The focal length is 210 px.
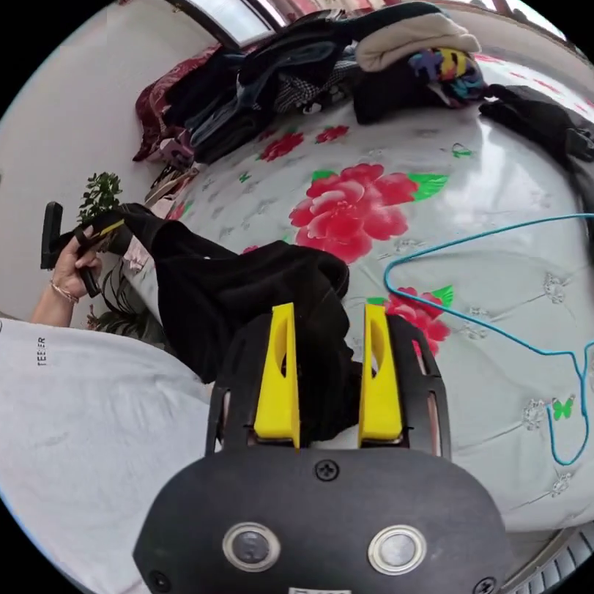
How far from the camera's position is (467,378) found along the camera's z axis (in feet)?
0.467

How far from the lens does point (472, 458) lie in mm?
108

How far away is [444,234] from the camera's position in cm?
19.9

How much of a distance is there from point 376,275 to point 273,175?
36.3 centimetres

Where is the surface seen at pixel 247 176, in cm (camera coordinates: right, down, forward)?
(-14.2, -33.1, 51.0)

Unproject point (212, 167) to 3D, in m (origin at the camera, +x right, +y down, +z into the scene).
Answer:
(-0.360, -0.535, 0.729)

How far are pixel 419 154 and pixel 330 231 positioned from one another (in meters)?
0.209

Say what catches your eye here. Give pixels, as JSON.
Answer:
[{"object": "black short sleeve", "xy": [244, 282]}, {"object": "teal wire hanger", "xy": [523, 282]}]

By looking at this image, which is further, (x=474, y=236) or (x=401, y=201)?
(x=401, y=201)

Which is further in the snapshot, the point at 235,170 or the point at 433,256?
the point at 235,170

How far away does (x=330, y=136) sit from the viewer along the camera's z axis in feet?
1.295

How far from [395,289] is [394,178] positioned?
0.186 meters

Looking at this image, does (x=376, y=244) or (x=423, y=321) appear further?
(x=376, y=244)

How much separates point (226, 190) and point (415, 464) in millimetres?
659

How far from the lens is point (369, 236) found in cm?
25.0

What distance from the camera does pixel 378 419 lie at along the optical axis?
2.23 inches

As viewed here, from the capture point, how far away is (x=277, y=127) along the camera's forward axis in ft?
1.885

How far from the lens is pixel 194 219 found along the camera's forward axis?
584 mm
